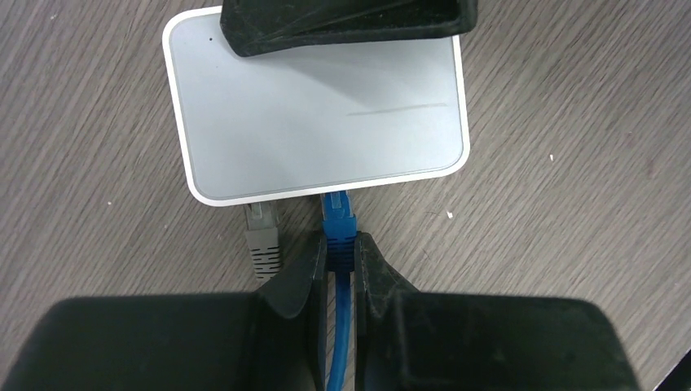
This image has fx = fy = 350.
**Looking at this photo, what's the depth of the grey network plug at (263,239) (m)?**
0.151 m.

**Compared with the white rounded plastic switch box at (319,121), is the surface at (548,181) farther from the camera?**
Yes.

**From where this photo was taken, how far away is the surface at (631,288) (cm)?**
15.6 cm.

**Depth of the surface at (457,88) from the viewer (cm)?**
12.4 cm.

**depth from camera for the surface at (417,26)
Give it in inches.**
3.3 in.

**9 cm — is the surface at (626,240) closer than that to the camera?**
No.

